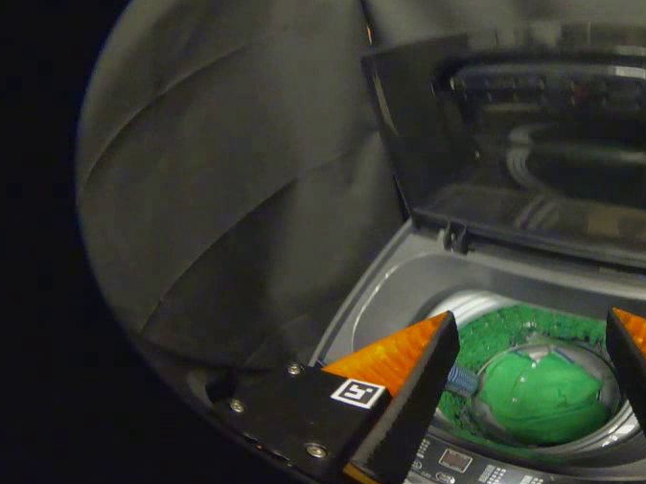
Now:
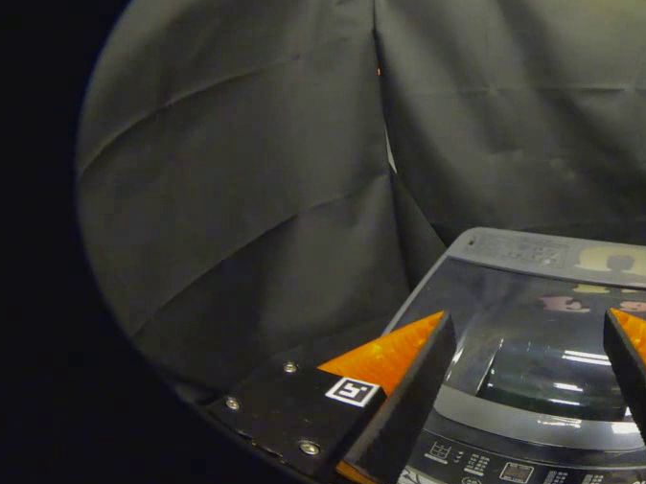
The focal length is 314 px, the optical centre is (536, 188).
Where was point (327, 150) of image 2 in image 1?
[321, 114]
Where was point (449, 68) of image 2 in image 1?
[440, 21]
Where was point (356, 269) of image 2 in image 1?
[356, 230]
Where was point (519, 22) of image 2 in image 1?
out of view
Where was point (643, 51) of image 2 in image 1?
out of view
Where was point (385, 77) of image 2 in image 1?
[376, 36]
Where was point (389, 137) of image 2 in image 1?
[385, 95]
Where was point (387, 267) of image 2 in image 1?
[388, 226]
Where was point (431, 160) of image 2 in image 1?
[427, 115]
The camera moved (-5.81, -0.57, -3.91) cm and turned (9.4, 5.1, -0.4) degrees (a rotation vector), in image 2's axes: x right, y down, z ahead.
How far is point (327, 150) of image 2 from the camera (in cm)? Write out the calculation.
Match in image 1: (321, 114)
Lens distortion: too large to triangulate
Estimated depth ≈ 53.8 cm
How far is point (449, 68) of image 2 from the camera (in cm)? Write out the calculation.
Match in image 1: (440, 21)
Lens distortion: too large to triangulate
Estimated depth ≈ 61.1 cm
